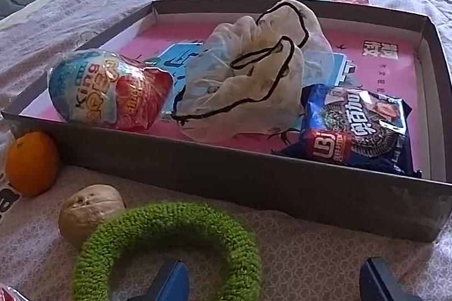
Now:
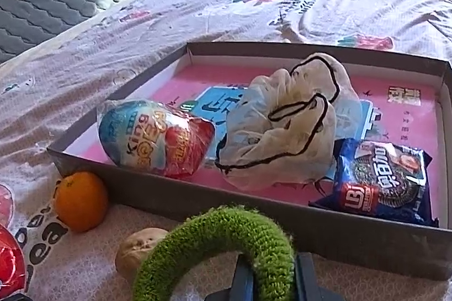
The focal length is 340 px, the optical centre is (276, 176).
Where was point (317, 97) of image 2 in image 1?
[283, 41]
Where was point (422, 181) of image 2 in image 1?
[401, 129]
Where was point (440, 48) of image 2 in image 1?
[418, 7]
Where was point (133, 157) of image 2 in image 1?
[82, 111]
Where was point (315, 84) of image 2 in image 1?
[282, 31]
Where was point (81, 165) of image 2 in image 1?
[33, 125]
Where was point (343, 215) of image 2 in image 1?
[311, 164]
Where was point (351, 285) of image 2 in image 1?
[322, 246]
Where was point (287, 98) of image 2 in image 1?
[252, 46]
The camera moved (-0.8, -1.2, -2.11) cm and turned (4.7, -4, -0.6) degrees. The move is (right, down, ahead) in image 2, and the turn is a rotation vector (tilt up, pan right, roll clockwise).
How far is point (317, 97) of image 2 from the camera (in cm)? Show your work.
Match in image 1: (283, 41)
Lens distortion: too large to triangulate
Depth by eye ~ 20.6 cm
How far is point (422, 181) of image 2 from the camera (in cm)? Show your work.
Match in image 1: (401, 129)
Lens distortion: too large to triangulate
Depth by eye ~ 17.3 cm
